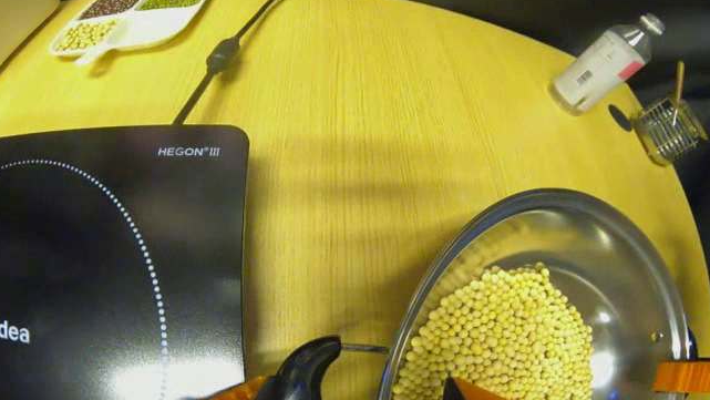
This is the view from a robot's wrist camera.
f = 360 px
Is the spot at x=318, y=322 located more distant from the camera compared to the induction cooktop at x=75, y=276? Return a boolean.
true

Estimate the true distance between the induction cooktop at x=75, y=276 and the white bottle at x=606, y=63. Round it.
That's roughly 46 centimeters.

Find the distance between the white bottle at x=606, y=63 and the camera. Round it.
It's 28 centimeters away.

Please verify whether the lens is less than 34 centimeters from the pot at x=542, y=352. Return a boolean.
true

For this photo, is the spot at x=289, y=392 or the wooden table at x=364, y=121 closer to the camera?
The spot at x=289, y=392, it seems.

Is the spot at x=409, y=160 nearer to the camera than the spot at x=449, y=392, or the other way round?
The closer one is the spot at x=449, y=392.

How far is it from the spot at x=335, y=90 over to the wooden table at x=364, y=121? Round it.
They're about 4 centimeters apart.

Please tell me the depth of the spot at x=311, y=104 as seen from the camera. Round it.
The depth is 26 centimeters.

